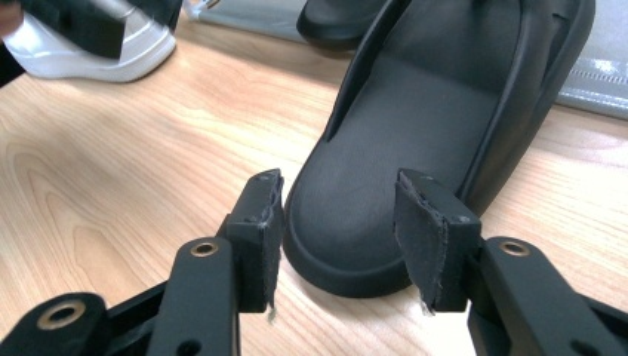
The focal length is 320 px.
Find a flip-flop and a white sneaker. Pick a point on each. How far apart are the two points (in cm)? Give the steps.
Flip-flop: pixel (456, 74), depth: about 18.9 cm
White sneaker: pixel (46, 55), depth: about 35.4 cm
Gap across the image: about 38.7 cm
Depth gap = 35.4 - 18.9 = 16.5 cm
Total distance = sqrt(gap across the image^2 + depth gap^2) = sqrt(38.7^2 + 16.5^2) = 42.1 cm
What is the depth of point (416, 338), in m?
0.14
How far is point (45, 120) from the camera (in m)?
0.33
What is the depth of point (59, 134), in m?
0.31
